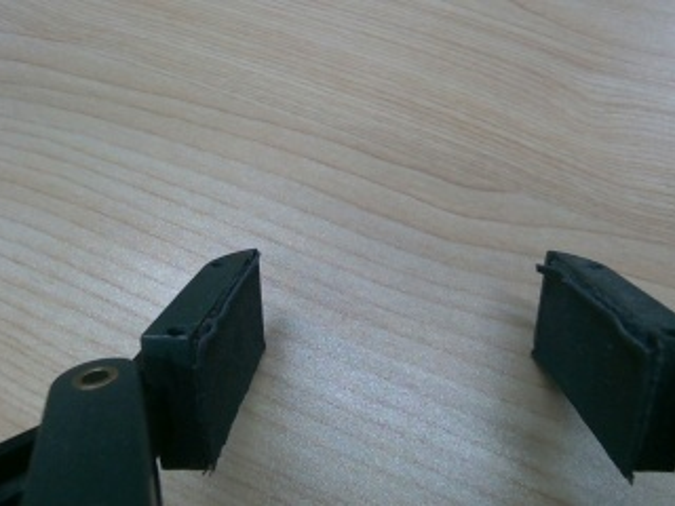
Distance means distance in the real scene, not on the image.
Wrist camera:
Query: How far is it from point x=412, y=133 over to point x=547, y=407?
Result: approx. 3.3 inches
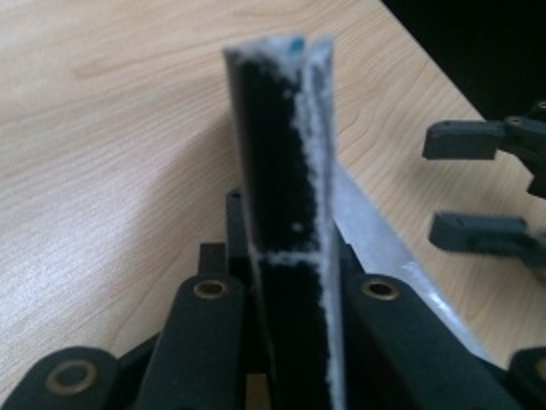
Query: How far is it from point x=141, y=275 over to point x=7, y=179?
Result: approx. 2.5 inches
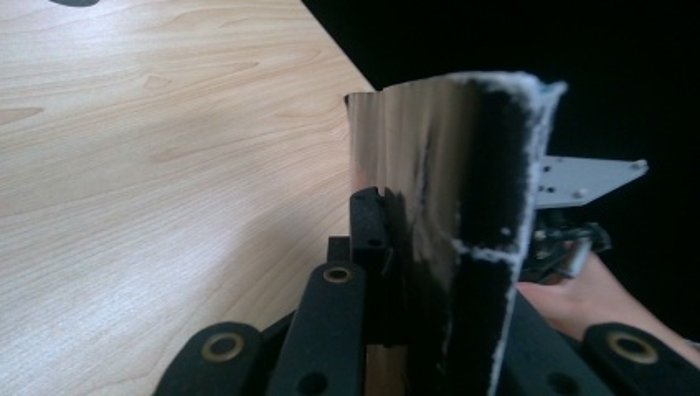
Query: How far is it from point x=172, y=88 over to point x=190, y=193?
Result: approx. 3.6 inches
